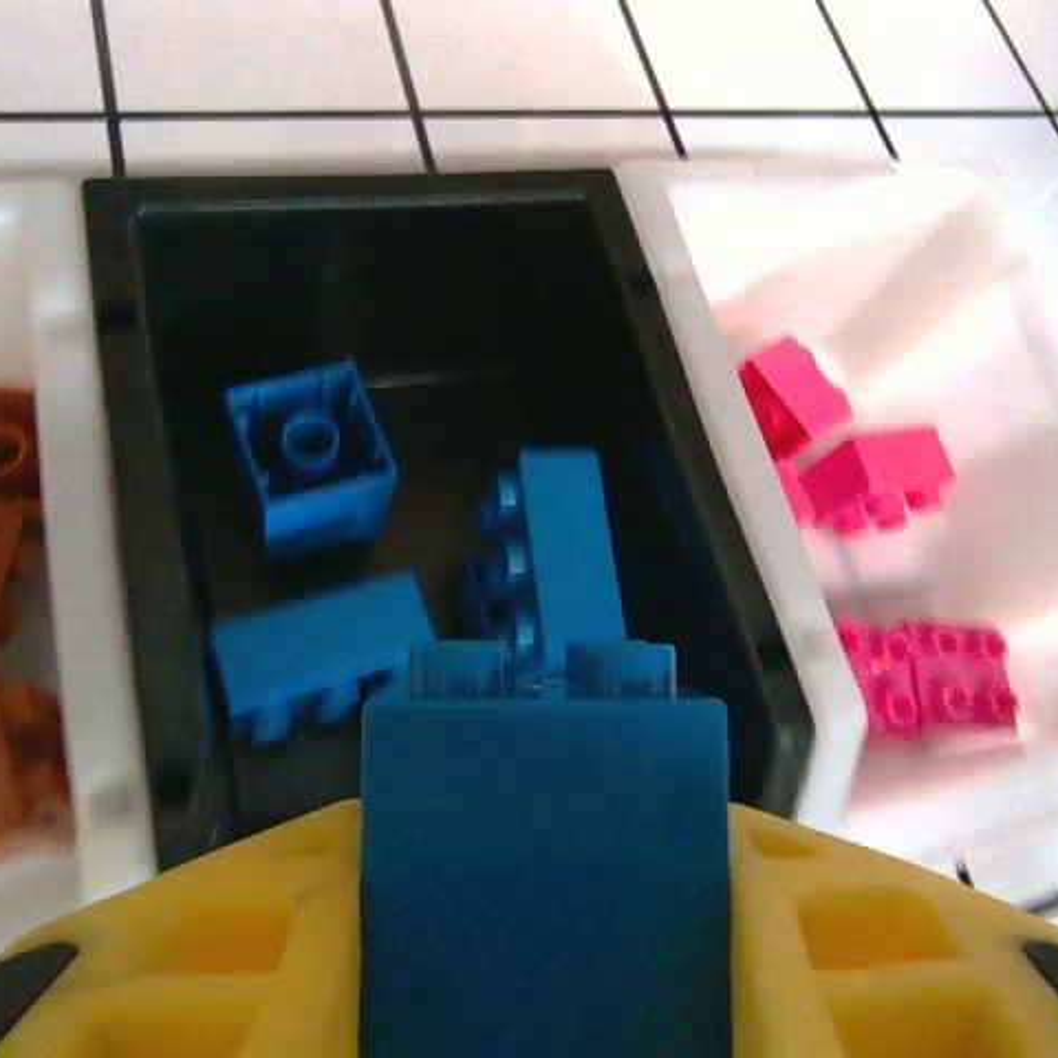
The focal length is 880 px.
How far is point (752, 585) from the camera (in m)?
0.178
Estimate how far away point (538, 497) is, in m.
0.197
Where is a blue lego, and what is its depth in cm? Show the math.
Position in the image: (322, 474)
Opposite edges: (294, 375), (340, 543)
Span in the image = √((340 - 294)² + (543 - 375)²) = 174 px
Physical span ≈ 4.3 cm
Depth = focal length × physical span / span in the image = 880 × 4.3 / 174 = 21.7 cm
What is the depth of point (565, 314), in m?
0.221
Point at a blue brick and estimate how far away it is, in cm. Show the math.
Position in the image: (547, 871)
Opposite edges: (362, 850), (728, 850)
Span in the image = 728 - 362 = 366 px
Physical span ≈ 3.0 cm
Depth = focal length × physical span / span in the image = 880 × 3.0 / 366 = 7.2 cm
